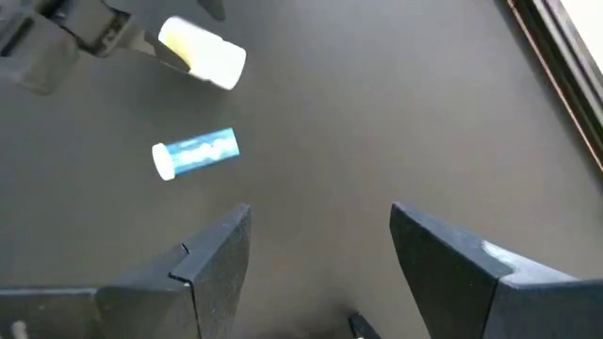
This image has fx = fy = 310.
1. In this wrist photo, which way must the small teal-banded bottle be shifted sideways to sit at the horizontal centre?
Right
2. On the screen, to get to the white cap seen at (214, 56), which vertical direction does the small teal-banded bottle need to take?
Up
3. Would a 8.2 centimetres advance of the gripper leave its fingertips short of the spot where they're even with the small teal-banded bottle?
Yep
